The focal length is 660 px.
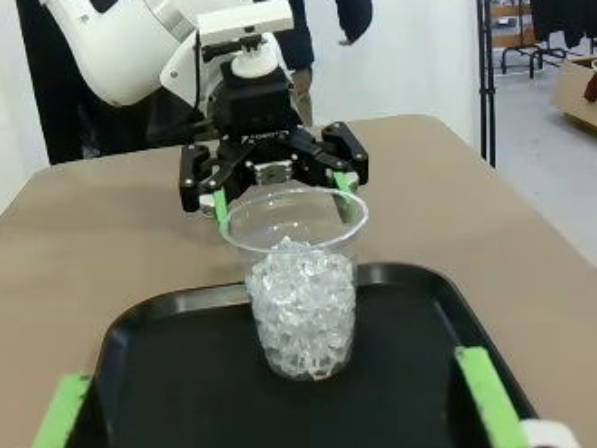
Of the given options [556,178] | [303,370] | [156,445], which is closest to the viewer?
[156,445]

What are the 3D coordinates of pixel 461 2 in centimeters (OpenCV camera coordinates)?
(45.1, -58.3, 168.1)

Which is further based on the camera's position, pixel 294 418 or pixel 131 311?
pixel 131 311

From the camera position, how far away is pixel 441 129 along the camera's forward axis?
85.8 centimetres

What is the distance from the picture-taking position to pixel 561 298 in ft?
1.485

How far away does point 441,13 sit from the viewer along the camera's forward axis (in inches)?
66.36

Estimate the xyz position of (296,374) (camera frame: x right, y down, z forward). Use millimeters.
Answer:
(0, 96, 416)

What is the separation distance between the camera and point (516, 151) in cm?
337.6

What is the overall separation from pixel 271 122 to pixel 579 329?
28.0cm

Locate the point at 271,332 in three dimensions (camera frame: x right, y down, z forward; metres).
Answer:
(-0.016, 0.067, 0.401)

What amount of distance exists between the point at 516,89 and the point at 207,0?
4267mm

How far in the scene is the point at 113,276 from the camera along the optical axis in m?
0.580

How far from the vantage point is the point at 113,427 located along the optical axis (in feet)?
1.265

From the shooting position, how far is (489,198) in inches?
25.19

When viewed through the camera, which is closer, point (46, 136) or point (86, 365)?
point (86, 365)

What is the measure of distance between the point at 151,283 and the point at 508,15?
15.776 ft

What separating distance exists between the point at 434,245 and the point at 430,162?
0.211 m

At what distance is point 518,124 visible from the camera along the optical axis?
379.1cm

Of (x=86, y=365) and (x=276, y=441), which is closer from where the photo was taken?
(x=276, y=441)

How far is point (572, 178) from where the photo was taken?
2.985 metres

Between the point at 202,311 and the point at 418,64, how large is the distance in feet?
4.541

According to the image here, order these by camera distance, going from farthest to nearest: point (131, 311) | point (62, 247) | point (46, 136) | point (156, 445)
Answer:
point (46, 136)
point (62, 247)
point (131, 311)
point (156, 445)

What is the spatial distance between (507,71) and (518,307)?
4.846 metres
